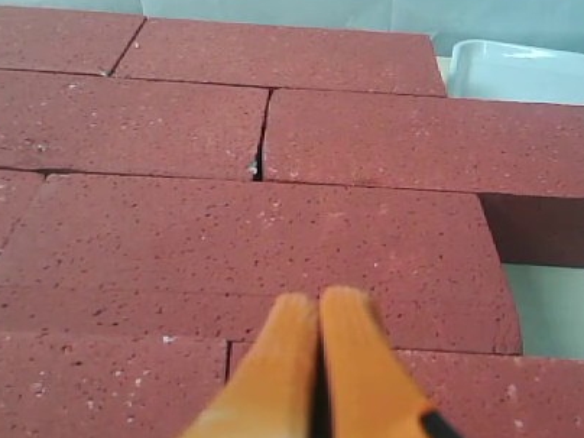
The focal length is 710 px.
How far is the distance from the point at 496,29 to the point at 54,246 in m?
0.516

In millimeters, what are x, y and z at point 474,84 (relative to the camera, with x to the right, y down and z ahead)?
(166, -122, 633)

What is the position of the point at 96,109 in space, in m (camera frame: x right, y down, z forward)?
(-0.125, -0.071, 0.460)

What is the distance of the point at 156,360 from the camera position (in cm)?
29.0

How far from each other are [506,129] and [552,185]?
6.6cm

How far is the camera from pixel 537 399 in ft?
0.928

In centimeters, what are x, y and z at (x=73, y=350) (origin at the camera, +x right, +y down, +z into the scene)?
(-8.6, 5.1, 29.4)

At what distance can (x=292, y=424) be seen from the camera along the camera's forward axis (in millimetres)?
80

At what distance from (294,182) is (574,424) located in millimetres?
190

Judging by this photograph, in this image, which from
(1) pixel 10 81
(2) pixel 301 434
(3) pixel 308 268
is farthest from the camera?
(1) pixel 10 81

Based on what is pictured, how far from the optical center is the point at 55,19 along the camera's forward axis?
1.899ft

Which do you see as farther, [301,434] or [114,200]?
[114,200]

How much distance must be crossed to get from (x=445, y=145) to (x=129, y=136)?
0.637 feet

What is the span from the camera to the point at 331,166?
414 millimetres

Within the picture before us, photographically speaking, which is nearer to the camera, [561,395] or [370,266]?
[561,395]

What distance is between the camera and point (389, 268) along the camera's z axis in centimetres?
34.1

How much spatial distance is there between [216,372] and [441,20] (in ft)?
1.709

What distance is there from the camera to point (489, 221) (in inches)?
16.10

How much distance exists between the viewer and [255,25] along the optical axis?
0.590m

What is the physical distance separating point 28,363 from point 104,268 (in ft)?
0.195

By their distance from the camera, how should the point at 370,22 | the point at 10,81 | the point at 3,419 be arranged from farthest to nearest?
1. the point at 370,22
2. the point at 10,81
3. the point at 3,419

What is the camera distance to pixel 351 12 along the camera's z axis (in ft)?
2.319

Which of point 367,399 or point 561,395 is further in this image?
point 561,395
